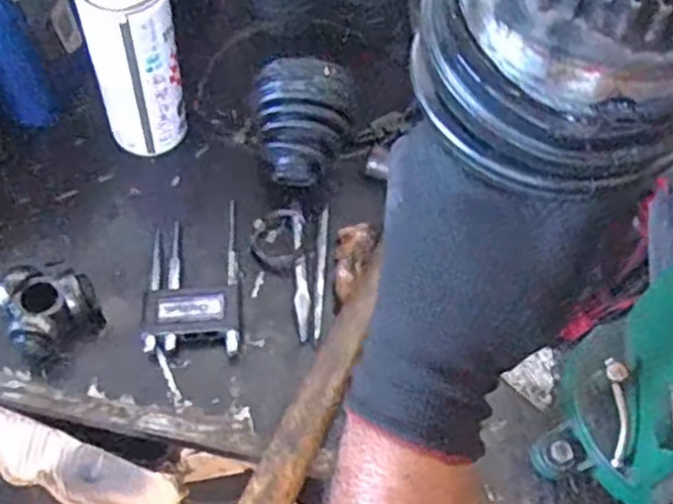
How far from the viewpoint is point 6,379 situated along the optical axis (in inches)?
20.99

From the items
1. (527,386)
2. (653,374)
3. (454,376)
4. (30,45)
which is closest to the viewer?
(454,376)

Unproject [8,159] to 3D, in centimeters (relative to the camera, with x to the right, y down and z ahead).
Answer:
(-28.1, -7.9, 62.7)

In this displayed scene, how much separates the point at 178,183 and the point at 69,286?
14.6 centimetres

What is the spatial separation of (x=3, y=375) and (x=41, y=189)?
0.557ft

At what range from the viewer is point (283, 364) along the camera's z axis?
0.54 meters

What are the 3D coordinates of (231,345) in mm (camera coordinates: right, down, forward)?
(-78, 69, 542)

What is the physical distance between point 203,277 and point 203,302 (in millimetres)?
27

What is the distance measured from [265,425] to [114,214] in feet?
0.76

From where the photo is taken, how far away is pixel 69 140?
64.5 cm

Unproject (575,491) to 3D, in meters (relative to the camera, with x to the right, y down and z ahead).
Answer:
(0.163, 0.164, 0.500)

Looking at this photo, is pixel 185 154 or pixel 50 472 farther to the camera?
pixel 50 472

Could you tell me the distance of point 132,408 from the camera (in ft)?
1.72

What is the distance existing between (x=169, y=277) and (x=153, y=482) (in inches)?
11.58

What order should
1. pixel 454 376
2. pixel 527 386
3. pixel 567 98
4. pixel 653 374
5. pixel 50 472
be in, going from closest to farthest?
pixel 567 98 → pixel 454 376 → pixel 653 374 → pixel 527 386 → pixel 50 472

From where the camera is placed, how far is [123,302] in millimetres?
568

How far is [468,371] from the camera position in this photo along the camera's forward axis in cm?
25.8

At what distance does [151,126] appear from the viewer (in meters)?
0.63

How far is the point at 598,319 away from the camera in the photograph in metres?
0.56

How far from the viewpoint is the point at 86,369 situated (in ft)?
1.75

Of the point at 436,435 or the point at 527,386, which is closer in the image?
the point at 436,435

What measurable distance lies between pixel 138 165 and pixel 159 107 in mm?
64

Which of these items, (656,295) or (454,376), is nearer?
(454,376)
